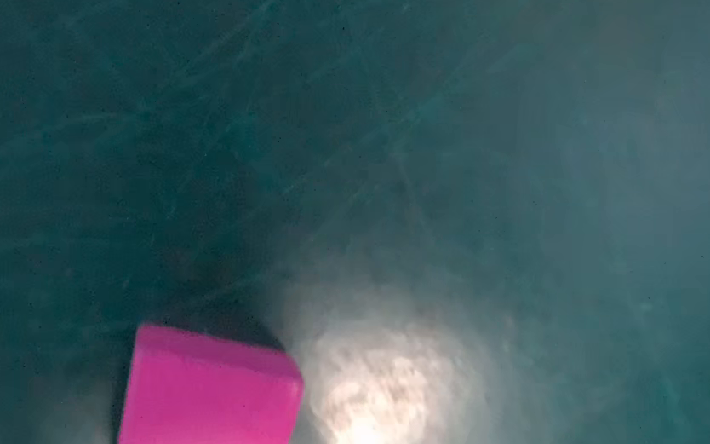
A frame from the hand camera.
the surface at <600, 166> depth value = 5 in
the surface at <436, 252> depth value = 4 in
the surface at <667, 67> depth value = 5 in
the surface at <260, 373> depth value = 4 in
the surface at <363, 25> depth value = 4 in
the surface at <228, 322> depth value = 4 in
